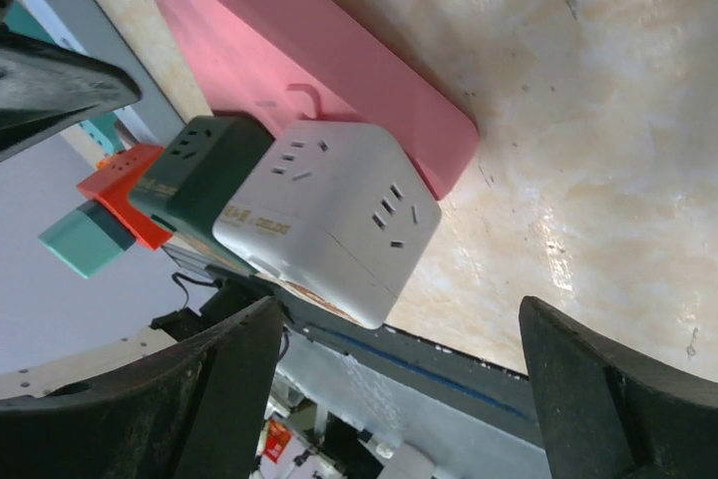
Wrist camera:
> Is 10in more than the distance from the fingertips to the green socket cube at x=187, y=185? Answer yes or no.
Yes
